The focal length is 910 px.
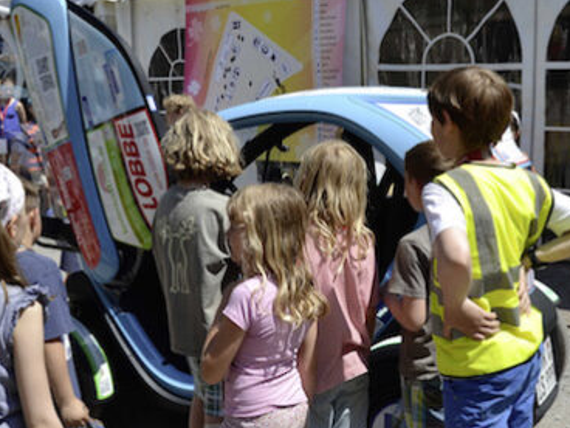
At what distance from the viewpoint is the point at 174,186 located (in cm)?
335

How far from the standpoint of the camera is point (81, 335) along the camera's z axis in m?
4.08

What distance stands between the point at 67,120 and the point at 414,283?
5.97ft

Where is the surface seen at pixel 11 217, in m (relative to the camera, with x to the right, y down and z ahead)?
(-0.65, 0.01, 2.19)

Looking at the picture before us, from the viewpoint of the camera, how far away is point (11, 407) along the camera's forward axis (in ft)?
7.12

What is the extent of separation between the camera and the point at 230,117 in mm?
3907

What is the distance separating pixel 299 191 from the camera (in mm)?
2979

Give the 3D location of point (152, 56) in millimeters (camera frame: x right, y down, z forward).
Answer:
(-1560, -1852, 10712)

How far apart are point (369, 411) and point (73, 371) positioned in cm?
125

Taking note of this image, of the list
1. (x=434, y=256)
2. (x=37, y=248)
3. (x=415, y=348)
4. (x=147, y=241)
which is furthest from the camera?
(x=37, y=248)

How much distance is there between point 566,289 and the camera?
6.56 meters

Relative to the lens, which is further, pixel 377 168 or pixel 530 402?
pixel 377 168

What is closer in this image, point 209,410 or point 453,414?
point 453,414

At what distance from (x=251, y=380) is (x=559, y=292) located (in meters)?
4.35

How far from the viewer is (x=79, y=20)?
3.69m

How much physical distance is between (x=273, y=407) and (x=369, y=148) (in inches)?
75.7

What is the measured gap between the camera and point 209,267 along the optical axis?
10.6ft

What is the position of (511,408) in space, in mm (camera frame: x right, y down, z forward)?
(633, 542, 2553)

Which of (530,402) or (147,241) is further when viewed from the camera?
(147,241)

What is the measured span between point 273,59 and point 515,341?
6.82 metres

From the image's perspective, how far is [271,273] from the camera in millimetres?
2665

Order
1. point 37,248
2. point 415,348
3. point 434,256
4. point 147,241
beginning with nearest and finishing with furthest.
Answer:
1. point 434,256
2. point 415,348
3. point 147,241
4. point 37,248

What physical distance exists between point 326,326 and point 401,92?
1352 millimetres
